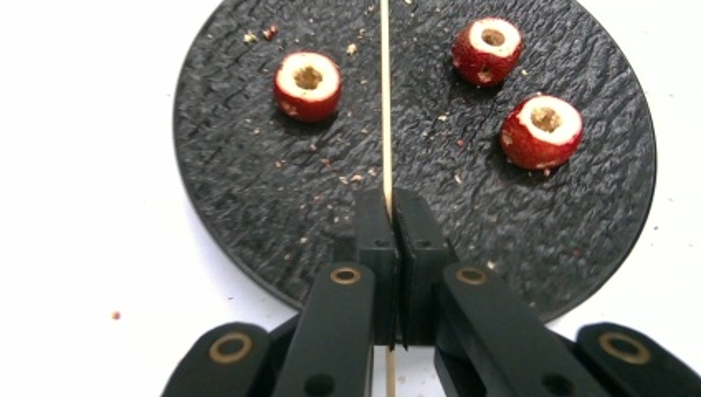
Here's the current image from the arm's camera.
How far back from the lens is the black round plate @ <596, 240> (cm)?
13.8 centimeters.
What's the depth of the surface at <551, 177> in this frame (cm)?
15.6 centimeters.
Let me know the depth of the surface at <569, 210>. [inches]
5.8 inches.
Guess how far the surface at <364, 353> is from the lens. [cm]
5.3 centimeters.
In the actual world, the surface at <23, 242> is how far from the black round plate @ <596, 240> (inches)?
9.1 inches.
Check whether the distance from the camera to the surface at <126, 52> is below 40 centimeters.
Yes.
